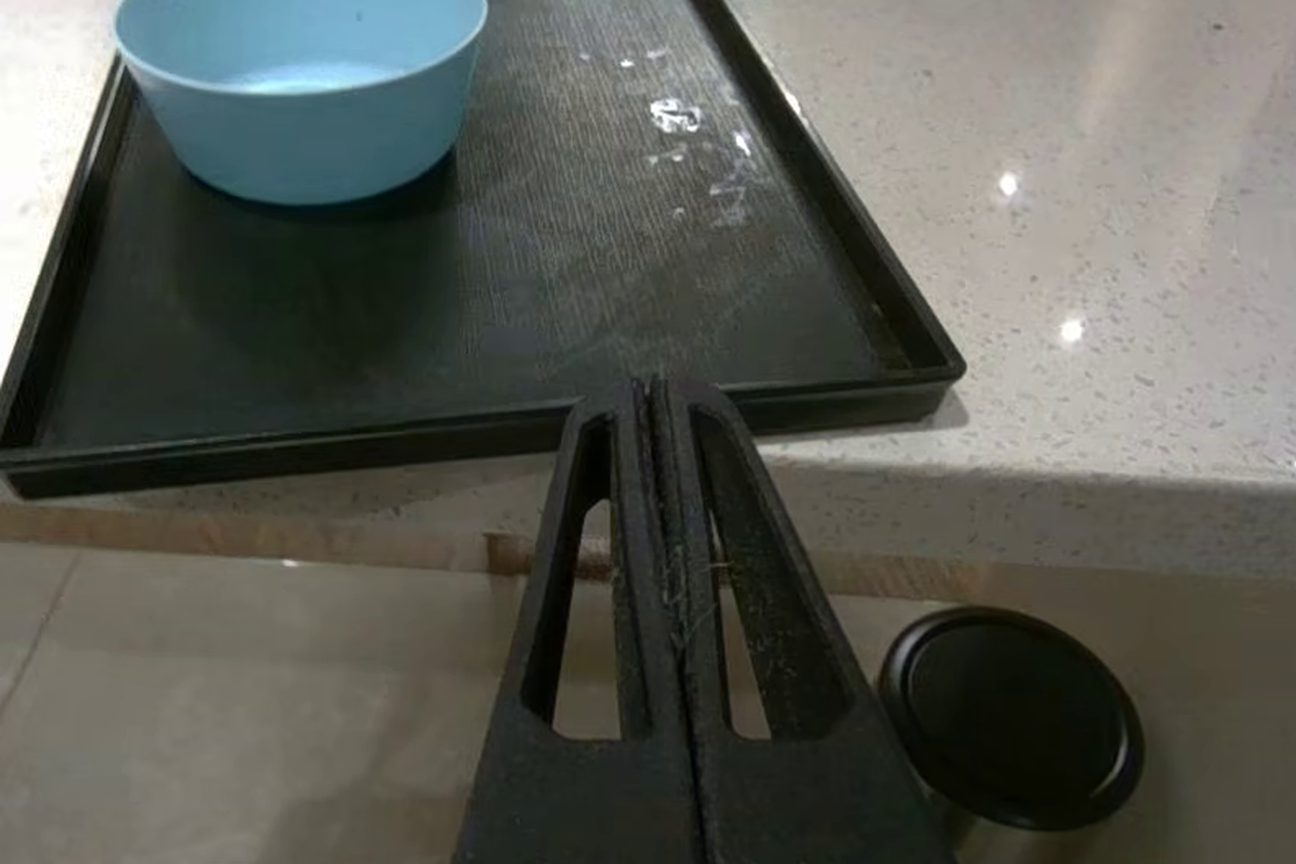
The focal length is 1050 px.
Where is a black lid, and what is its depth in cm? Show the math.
Pixel: (1013, 714)
Endpoints: (881, 673), (1143, 766)
Span in the image = sqrt((1143 - 881)^2 + (766 - 673)^2) = 278 px
True span: about 21.0 cm
Distance from the camera = focal length * true span / span in the image = 1050 * 21.0 / 278 = 79.3 cm
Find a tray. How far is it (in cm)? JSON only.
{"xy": [496, 300], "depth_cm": 30.9}
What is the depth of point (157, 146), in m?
0.367
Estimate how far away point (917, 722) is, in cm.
82.4
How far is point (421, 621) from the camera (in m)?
1.268
